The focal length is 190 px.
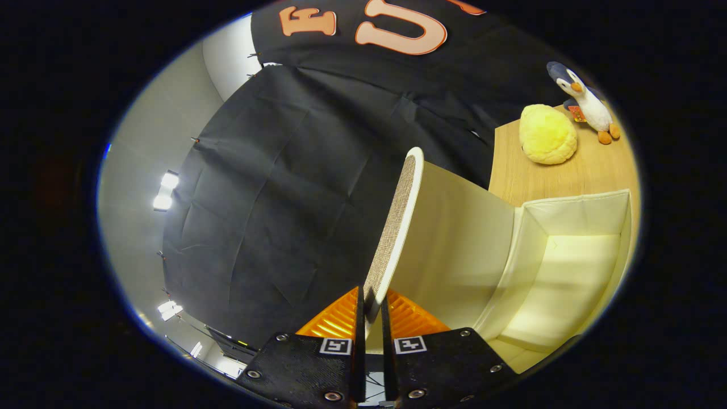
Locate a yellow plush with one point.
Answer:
[547, 134]

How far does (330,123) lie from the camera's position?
32.02 inches

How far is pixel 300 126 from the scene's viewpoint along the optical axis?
80.0cm

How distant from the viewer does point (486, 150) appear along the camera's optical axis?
819mm

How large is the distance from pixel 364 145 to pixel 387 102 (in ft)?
0.987

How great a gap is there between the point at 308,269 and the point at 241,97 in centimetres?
124.3

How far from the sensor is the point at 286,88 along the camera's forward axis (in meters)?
0.765

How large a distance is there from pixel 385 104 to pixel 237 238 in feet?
3.434

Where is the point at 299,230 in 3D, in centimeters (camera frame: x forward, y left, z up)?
(78.2, 30.8, -9.6)

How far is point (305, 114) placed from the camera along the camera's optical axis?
80.6 cm

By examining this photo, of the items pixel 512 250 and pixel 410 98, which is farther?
pixel 410 98

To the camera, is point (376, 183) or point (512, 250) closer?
point (512, 250)

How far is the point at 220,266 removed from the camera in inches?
26.74

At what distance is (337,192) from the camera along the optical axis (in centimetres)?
81.6

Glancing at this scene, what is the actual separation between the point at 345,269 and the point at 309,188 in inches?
17.85

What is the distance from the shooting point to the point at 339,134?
0.815 meters

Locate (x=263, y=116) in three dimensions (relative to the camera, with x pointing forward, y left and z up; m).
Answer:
(0.759, 0.573, 0.594)

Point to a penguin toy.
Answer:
(588, 102)

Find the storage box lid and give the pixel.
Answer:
(397,227)

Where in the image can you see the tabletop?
[590,170]

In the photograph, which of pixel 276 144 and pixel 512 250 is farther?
pixel 276 144
